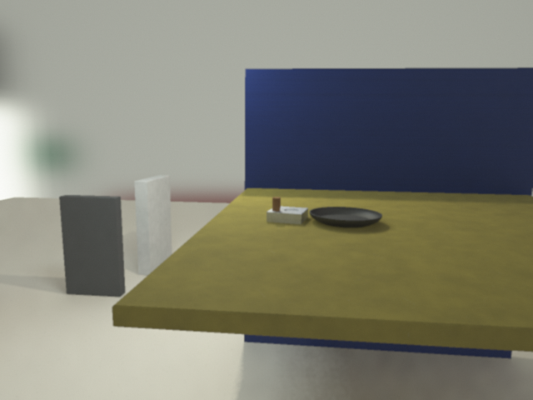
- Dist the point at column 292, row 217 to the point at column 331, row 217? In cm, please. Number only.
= 11.8
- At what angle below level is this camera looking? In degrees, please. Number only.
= 9
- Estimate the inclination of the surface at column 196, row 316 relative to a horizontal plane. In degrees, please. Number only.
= 89
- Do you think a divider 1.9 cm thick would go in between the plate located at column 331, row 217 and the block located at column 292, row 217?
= no
